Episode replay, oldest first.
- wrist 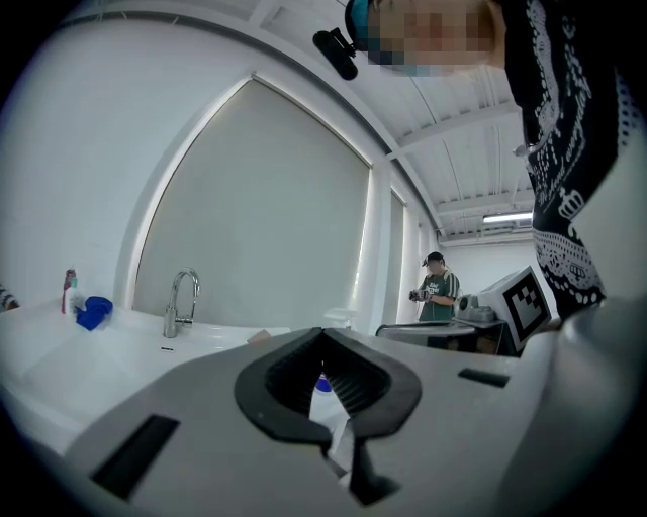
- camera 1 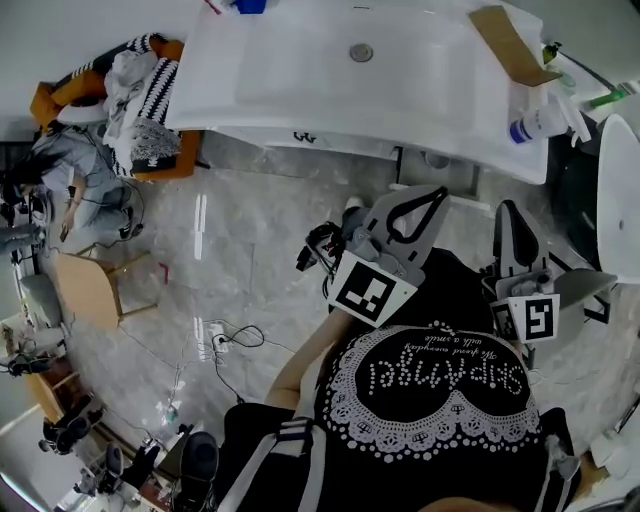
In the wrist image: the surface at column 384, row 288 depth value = 1.46 m
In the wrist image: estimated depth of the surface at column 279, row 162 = 0.96 m
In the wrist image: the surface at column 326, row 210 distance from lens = 1.23 m
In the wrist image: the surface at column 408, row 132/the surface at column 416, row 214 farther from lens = The surface at column 416, row 214
